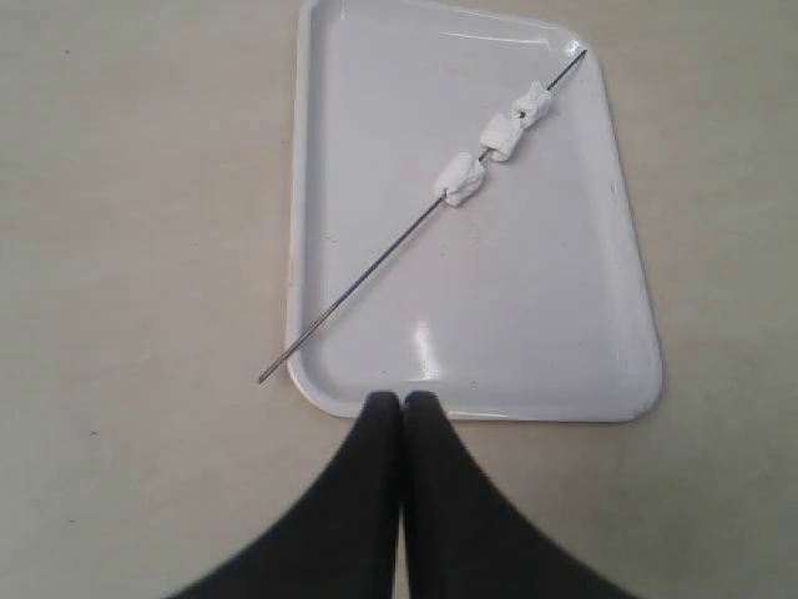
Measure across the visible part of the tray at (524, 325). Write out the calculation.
Real size ≈ 20.2 cm
Edges: (292, 206), (631, 214)
Size in pixels = √((631 − 292)² + (214 − 206)²) = 339 px
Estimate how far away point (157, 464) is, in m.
0.26
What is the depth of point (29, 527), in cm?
23.8
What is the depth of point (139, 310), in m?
0.28
